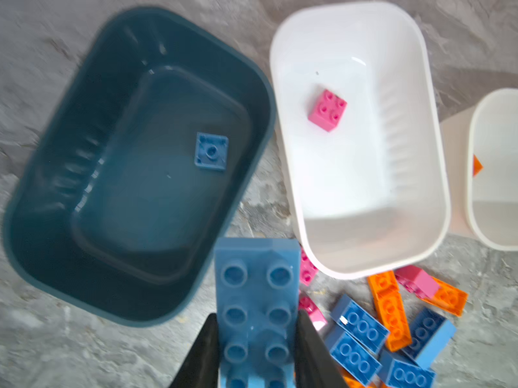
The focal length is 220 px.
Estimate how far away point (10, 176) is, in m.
0.23
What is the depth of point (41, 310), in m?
0.23
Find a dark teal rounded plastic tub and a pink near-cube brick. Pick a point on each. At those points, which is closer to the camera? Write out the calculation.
Dark teal rounded plastic tub: at (52, 174), depth ≈ 19.2 cm
Pink near-cube brick: at (328, 110), depth ≈ 25.0 cm
Depths: 19.2 < 25.0
Closer to the camera: dark teal rounded plastic tub
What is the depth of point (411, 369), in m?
0.27
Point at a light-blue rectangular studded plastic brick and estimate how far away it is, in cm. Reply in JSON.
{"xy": [255, 296], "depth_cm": 8.0}
